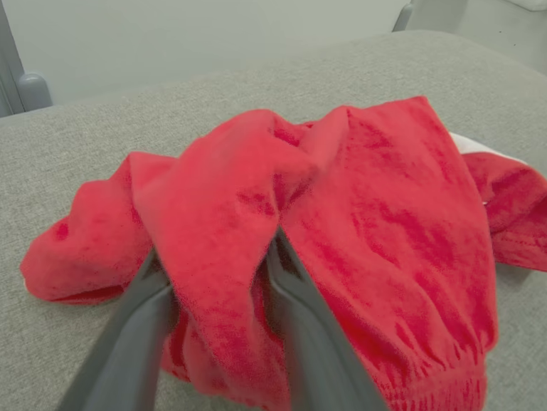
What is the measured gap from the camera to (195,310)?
0.252 ft

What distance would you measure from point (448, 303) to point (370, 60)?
313 mm

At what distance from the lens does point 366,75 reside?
1.180ft

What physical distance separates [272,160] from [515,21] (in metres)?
2.437

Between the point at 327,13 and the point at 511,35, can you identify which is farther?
the point at 511,35

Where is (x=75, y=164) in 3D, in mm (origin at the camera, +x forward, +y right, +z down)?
(201, -123, -26)

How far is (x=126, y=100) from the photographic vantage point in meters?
0.269

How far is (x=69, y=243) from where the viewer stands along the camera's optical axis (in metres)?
0.109

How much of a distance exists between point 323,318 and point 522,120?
0.365 metres

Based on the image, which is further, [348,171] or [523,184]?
[523,184]

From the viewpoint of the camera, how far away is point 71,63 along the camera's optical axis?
0.502m

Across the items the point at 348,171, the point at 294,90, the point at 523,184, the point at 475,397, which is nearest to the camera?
the point at 475,397

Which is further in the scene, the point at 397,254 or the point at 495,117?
the point at 495,117

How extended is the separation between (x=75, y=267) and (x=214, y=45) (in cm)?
64.6

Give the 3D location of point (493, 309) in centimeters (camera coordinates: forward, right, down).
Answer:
(15.7, 9.0, 4.3)

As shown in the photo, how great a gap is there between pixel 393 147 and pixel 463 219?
0.150 ft

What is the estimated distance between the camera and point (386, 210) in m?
0.166

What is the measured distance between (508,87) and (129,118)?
0.387 m

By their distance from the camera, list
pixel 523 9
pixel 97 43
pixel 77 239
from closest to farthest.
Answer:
pixel 77 239
pixel 97 43
pixel 523 9

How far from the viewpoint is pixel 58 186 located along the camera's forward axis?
185 mm

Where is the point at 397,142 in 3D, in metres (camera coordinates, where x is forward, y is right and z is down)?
(0.183, 0.059, -0.030)

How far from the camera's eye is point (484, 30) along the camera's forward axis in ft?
5.973

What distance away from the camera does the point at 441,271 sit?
162 mm
